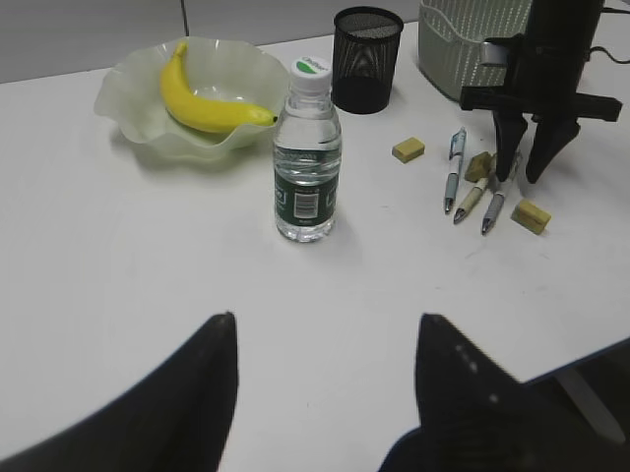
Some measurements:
How far forward of the tool tip is the bottle cap, along the tool axis?
1: 54.7 centimeters
2: 254.9 centimeters
3: 25.3 centimeters
4: 118.1 centimeters
3
Find the gripper-frame vertical offset from the pointing axis to the bottle cap.
1: 4.8 centimeters up
2: 4.8 centimeters down
1
How far do I need to slide sideways to line up with the tan eraser @ (411, 147)?
1: 10.2 centimeters left
2: 10.2 centimeters right
2
What is the forward (approach-axis) distance from the jaw tips to the tan eraser @ (411, 147)?
1: 81.8 centimeters
2: 43.5 centimeters
2
